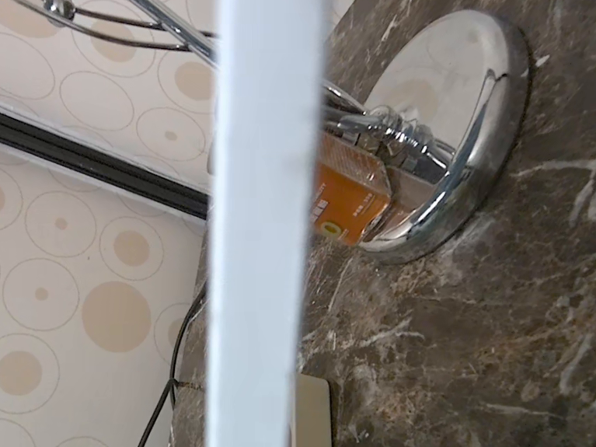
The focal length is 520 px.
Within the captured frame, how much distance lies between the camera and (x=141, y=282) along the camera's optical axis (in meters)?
0.80

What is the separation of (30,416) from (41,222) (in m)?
0.27

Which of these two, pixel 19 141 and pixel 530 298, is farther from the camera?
pixel 19 141

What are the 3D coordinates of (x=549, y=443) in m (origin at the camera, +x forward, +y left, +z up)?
(0.212, -0.099, -0.083)

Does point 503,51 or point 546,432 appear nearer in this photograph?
point 546,432

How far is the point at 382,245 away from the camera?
0.33 metres

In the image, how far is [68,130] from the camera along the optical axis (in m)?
0.79

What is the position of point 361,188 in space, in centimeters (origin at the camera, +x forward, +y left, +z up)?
(32.0, -3.5, 1.7)

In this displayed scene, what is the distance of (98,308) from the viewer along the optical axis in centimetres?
74.3

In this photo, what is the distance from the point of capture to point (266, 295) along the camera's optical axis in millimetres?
39

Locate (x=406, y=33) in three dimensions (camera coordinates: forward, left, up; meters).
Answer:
(0.441, -0.079, 0.130)

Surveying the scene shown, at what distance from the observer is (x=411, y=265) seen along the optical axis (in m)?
0.33

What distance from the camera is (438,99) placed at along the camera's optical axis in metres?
0.33

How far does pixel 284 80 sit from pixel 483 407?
0.24 meters

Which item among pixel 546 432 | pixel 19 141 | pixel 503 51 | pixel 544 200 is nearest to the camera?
pixel 546 432

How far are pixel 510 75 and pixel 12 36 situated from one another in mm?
615

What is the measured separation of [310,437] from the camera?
32.8cm

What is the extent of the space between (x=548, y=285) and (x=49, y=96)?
0.71 m

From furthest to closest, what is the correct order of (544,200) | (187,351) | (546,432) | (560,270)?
(187,351) > (544,200) > (560,270) > (546,432)

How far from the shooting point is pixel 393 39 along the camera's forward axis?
18.06 inches

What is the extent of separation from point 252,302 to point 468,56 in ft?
1.01

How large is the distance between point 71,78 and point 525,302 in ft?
2.16

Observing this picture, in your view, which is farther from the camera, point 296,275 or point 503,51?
point 503,51
